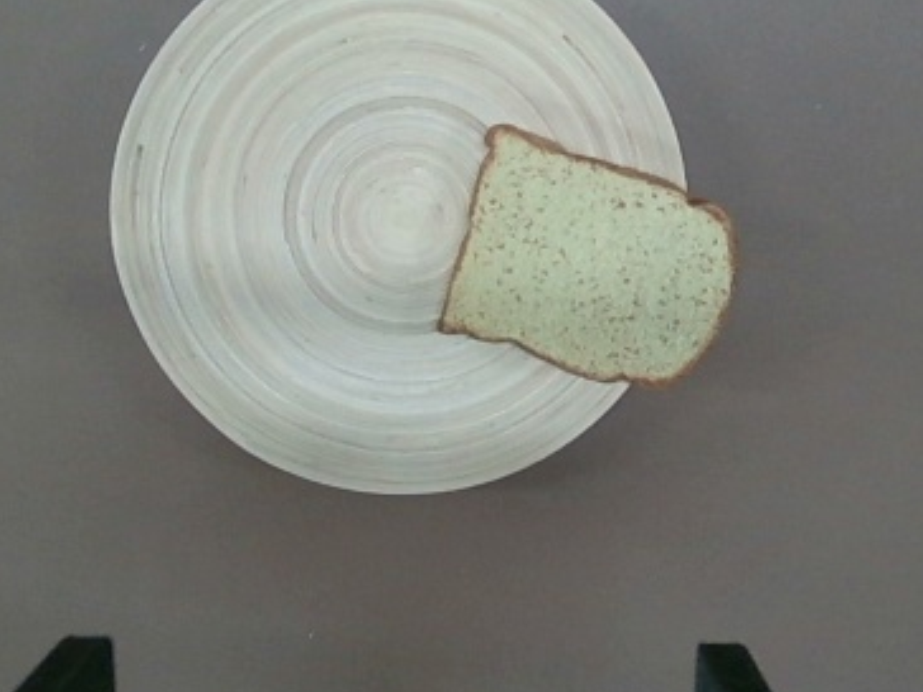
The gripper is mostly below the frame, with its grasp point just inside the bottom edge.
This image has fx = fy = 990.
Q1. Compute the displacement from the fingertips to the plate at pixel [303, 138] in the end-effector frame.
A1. 8.1 cm left, 11.1 cm up and 37.4 cm forward

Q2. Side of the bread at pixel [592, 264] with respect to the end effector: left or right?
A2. right

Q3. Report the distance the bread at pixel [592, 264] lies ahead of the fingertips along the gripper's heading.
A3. 34.8 cm

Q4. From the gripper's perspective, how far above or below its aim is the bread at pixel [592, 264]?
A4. 4.5 cm up

